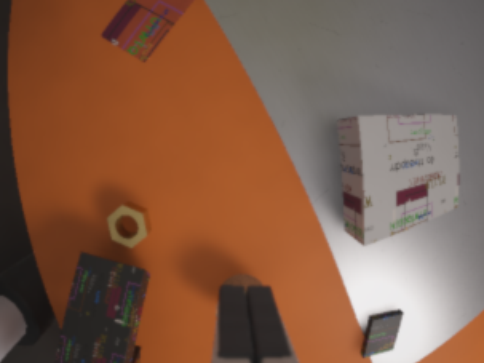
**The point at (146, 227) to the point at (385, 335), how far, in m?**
roughly 0.274 m

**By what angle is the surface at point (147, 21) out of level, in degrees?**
roughly 0 degrees

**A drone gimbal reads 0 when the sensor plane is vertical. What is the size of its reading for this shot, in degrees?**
roughly 81 degrees

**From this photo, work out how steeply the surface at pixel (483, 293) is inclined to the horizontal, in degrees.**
roughly 0 degrees

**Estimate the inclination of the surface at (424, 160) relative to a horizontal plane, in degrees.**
roughly 16 degrees

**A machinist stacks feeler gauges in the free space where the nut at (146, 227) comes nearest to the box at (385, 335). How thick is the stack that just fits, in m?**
roughly 0.238 m

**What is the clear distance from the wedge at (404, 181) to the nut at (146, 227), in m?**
roughly 0.170 m

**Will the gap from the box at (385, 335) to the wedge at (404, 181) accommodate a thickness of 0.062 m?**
yes

